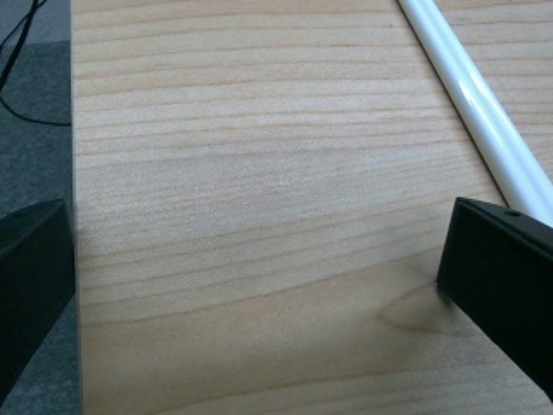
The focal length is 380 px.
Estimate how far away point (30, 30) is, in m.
1.027
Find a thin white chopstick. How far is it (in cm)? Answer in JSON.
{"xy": [533, 196], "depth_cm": 10.1}
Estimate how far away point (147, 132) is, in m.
0.108
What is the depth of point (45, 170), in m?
0.866
